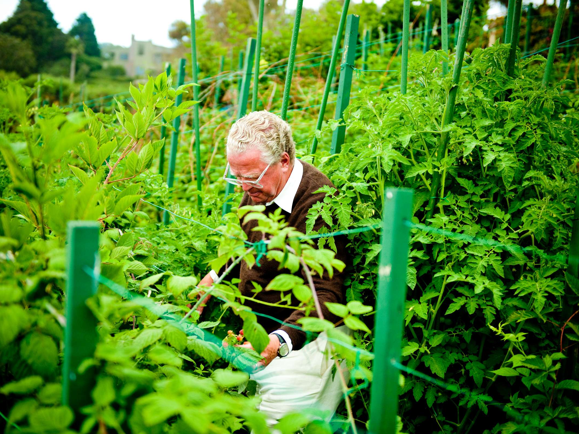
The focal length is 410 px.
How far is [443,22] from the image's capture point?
6.72ft

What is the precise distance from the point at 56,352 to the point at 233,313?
1501 millimetres

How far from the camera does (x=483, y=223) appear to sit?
1753 mm

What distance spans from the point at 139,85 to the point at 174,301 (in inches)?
39.6

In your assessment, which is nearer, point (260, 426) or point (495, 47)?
point (260, 426)

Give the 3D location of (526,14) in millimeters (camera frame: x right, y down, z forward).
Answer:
(4349, -3719, 7628)

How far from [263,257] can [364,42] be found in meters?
5.11

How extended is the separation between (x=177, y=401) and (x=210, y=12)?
27519 millimetres

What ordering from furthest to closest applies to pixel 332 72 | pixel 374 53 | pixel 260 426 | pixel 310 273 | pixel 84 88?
1. pixel 84 88
2. pixel 374 53
3. pixel 332 72
4. pixel 310 273
5. pixel 260 426

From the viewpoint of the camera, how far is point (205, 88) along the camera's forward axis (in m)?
7.12

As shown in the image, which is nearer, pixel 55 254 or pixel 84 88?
pixel 55 254

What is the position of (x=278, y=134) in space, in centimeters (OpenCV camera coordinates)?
(-6, -43, 215)

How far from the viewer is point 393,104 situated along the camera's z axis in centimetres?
183

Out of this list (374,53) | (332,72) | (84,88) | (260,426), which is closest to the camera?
(260,426)

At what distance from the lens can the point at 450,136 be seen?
5.75 feet

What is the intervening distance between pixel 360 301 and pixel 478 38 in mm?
8436

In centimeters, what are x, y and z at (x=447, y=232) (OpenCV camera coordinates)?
(58, 6, 152)

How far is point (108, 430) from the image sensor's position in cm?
103

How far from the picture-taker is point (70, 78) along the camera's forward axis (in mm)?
26700

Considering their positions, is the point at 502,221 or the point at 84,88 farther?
the point at 84,88

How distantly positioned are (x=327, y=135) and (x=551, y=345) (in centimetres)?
380

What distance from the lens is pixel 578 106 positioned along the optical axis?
2.86 m

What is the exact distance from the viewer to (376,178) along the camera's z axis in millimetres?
1883
